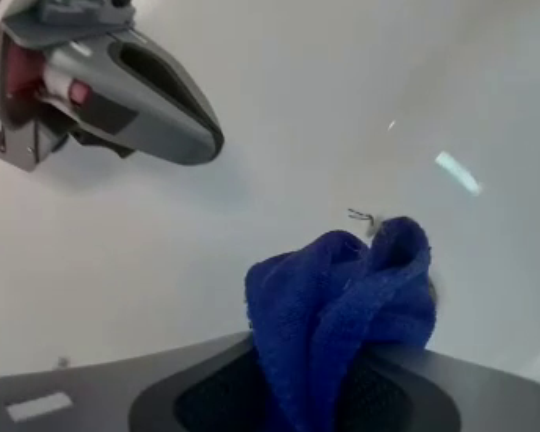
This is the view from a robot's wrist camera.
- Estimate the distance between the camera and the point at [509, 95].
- approximately 19.2 cm
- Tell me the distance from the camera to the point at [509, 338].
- approximately 12.0 cm
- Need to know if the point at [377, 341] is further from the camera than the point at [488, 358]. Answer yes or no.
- no
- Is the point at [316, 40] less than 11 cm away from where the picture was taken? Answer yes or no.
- no
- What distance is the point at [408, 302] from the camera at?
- approximately 8.1 cm
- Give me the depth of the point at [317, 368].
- approximately 7.4 cm
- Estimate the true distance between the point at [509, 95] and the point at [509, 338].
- approximately 29.1 cm
